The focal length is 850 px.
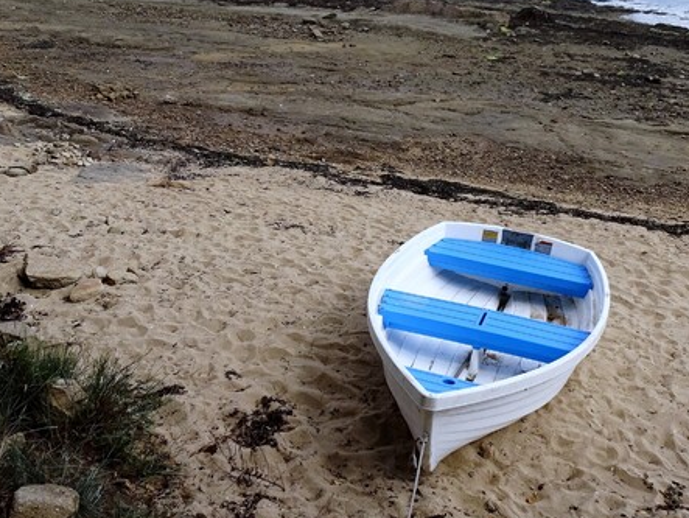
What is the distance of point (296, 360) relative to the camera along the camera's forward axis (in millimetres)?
6257

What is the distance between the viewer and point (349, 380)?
6077 mm

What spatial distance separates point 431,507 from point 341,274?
10.1 feet

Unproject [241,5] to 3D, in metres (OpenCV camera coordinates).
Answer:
(-2.90, -7.18, 23.97)

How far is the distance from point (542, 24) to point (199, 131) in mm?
12621

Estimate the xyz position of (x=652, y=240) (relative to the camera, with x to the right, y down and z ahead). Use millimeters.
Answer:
(3249, -194, 8790)

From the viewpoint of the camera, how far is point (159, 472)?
4.87 metres

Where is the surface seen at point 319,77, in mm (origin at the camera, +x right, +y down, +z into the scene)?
(-460, -3401, 15797)

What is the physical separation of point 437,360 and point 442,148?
6.73 meters

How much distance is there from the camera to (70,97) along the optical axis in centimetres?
1359

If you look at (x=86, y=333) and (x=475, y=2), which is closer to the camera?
(x=86, y=333)

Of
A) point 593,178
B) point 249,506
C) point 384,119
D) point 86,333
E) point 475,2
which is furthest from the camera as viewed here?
point 475,2

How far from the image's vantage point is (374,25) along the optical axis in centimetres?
2094

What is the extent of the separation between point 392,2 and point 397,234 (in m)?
17.7

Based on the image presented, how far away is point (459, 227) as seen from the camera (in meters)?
7.51

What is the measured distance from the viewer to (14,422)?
15.2 ft

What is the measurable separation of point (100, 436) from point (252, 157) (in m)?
6.63

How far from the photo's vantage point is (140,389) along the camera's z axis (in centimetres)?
546

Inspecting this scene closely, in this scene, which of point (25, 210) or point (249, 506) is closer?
point (249, 506)

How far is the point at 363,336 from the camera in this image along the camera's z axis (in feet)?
21.7

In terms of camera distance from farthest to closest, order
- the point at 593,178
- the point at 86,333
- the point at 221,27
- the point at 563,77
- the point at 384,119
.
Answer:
the point at 221,27, the point at 563,77, the point at 384,119, the point at 593,178, the point at 86,333

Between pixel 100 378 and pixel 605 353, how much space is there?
376 cm

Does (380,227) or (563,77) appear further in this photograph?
(563,77)
